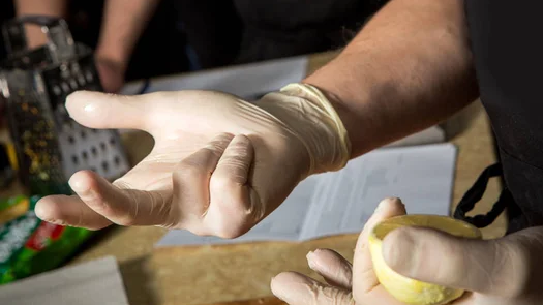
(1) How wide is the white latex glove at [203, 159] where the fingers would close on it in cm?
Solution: 9.5 cm
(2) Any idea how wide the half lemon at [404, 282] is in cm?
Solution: 5.7 cm
